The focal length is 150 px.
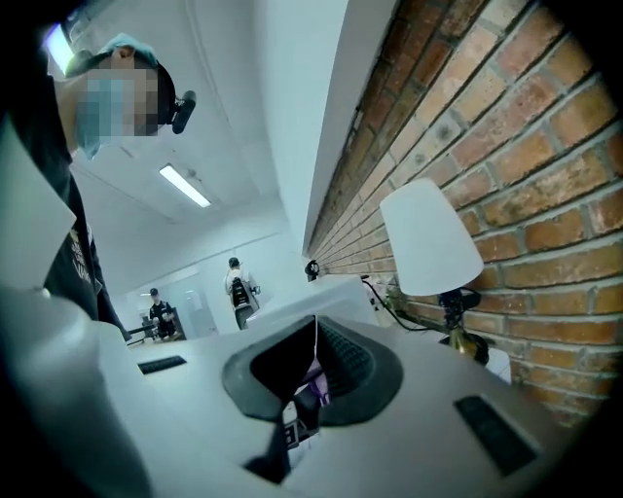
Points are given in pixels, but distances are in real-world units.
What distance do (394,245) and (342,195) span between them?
0.53 m

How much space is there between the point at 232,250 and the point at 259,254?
641 millimetres

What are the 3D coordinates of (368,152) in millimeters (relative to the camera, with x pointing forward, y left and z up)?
(423, -178, 306)

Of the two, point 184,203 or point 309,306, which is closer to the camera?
point 309,306

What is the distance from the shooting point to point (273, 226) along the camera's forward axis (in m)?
3.27

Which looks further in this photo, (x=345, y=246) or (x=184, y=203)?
(x=184, y=203)

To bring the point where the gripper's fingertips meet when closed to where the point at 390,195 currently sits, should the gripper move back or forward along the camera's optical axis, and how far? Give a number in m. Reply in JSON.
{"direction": "forward", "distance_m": 0.132}

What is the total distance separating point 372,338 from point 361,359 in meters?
0.01

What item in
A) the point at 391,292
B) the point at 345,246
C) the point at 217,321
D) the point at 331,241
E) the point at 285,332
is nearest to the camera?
the point at 285,332

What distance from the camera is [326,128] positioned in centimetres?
37.6

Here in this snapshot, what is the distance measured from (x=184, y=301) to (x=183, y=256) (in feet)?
3.50

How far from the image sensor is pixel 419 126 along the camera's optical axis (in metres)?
0.23

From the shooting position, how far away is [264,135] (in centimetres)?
177.5

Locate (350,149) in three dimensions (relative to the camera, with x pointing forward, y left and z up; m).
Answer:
(0.500, -0.140, 0.368)

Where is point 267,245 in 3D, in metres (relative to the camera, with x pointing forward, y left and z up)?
(3.175, 1.050, -0.019)

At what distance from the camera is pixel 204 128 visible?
4.295 ft

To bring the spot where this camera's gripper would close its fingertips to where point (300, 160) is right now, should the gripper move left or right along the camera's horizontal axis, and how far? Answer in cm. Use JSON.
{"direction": "left", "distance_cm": 6.7}

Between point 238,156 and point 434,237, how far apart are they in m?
2.64

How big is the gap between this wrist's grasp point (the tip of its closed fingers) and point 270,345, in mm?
43

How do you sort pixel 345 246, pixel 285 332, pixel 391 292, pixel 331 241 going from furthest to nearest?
pixel 331 241 → pixel 345 246 → pixel 391 292 → pixel 285 332

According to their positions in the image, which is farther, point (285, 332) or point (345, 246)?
point (345, 246)

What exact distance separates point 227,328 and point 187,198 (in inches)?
113.45

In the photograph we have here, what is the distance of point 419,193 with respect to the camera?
0.642 ft

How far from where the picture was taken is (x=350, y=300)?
0.34 meters

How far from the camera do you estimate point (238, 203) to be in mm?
3217

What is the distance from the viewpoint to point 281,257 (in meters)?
3.17

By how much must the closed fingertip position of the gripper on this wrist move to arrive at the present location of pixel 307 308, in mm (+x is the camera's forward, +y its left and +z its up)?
(227, 11, -100)
